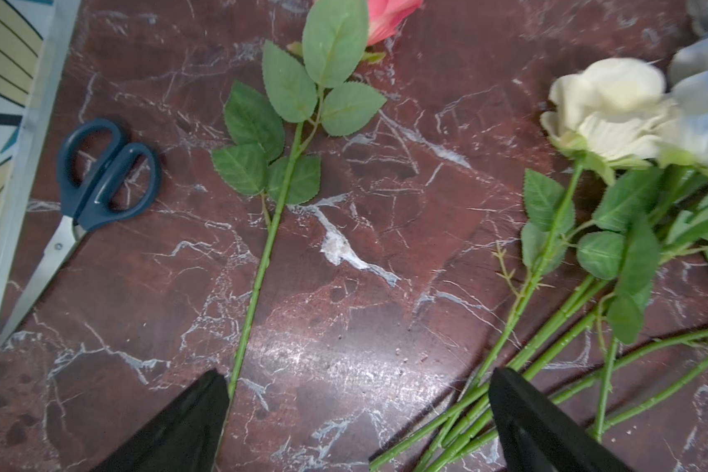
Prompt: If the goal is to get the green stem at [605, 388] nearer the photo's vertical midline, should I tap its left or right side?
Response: right

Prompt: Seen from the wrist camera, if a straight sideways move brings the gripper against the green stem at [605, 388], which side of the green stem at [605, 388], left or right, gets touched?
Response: left

